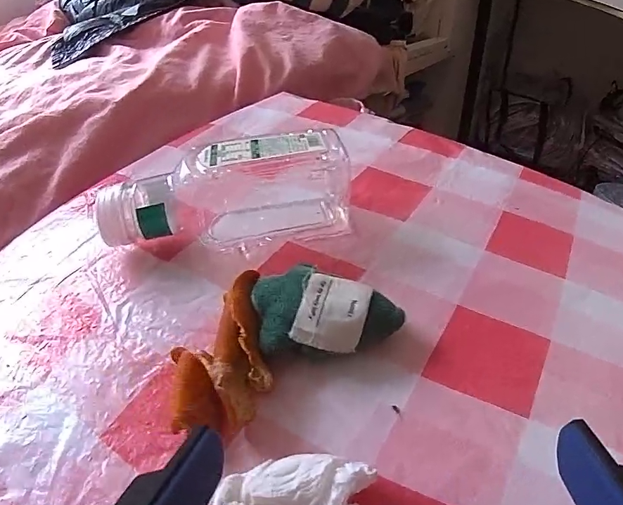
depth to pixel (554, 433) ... 6.4 in
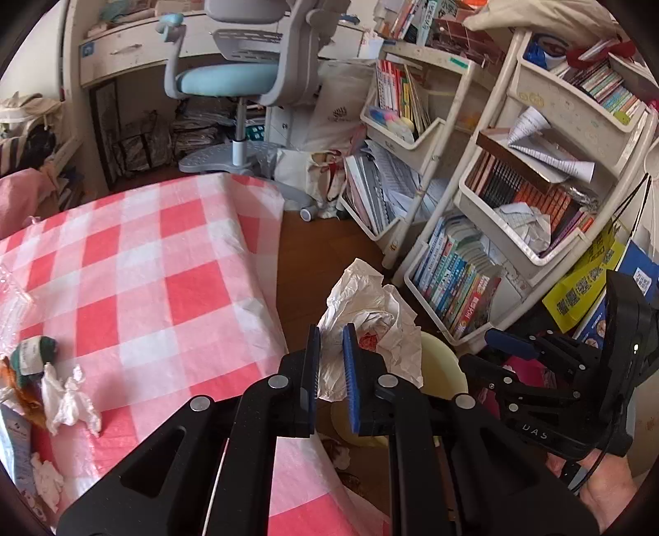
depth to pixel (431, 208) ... 25.3 in
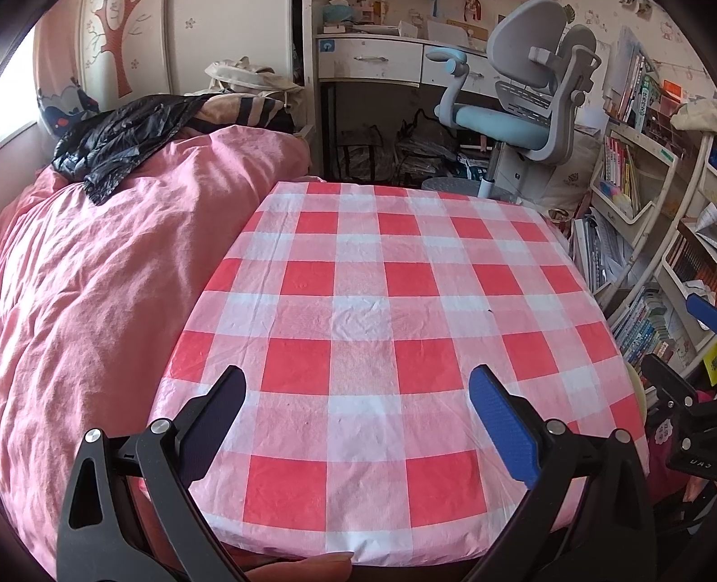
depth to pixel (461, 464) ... 6.8 in
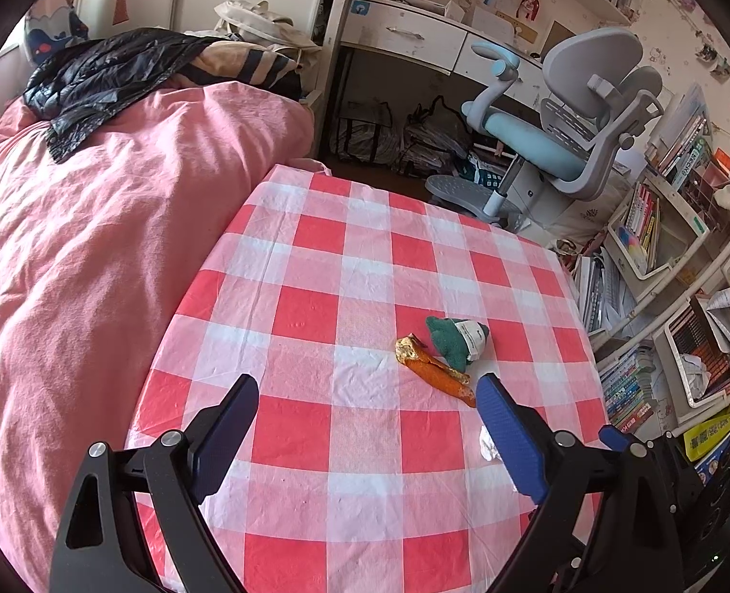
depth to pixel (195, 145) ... 12.5 in
